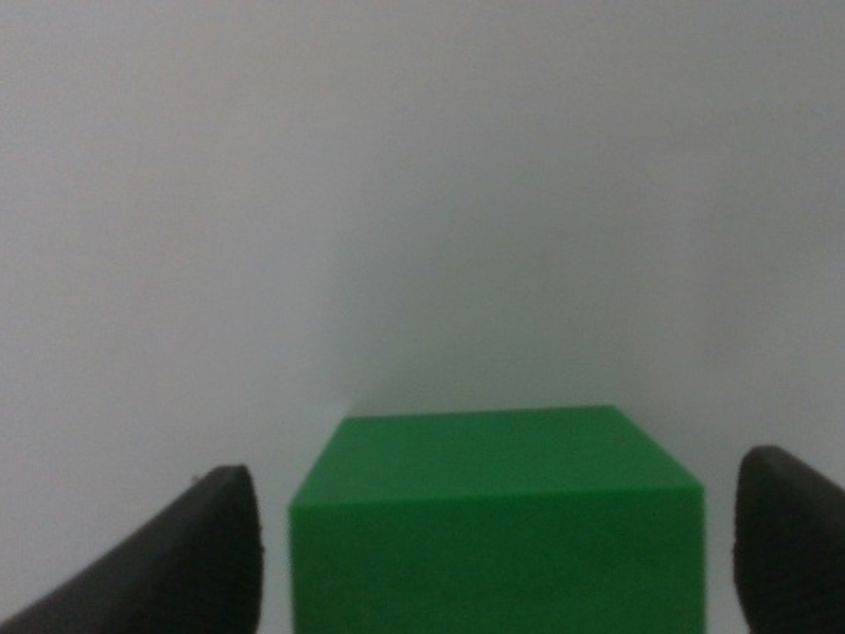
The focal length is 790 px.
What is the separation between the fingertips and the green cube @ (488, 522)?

0.6 inches

